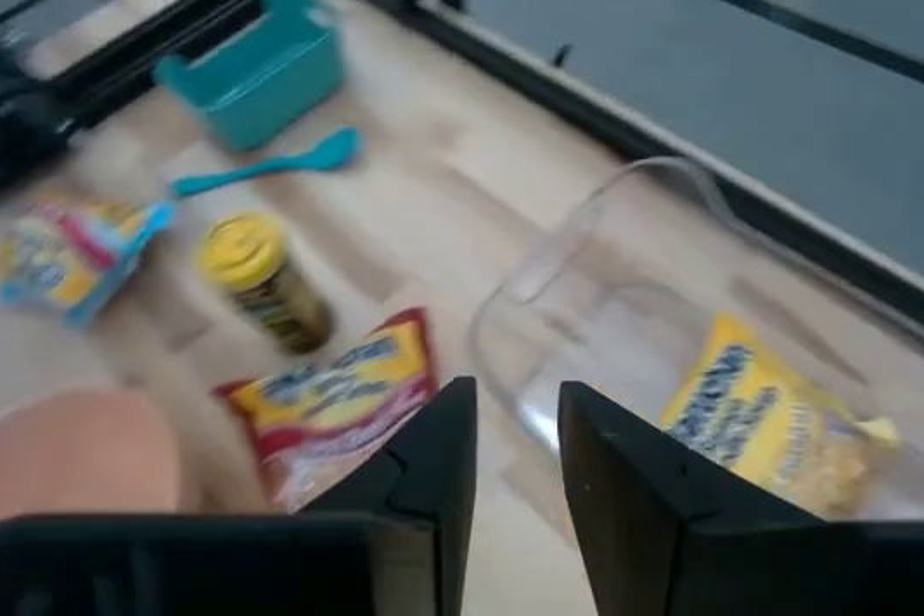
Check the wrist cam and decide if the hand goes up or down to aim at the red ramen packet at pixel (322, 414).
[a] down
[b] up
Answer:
[a] down
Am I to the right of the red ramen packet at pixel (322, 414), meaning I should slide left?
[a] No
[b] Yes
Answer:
[b] Yes
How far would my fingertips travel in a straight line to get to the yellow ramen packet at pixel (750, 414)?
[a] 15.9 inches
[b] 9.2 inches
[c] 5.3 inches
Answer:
[b] 9.2 inches
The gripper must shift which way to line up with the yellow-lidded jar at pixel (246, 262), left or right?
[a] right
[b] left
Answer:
[b] left
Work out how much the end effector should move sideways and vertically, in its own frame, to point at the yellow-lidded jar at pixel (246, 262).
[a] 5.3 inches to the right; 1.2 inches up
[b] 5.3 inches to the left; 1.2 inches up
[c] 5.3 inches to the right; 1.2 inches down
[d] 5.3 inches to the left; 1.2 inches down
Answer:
[d] 5.3 inches to the left; 1.2 inches down
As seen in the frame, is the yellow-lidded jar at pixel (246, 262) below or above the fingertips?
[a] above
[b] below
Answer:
[a] above
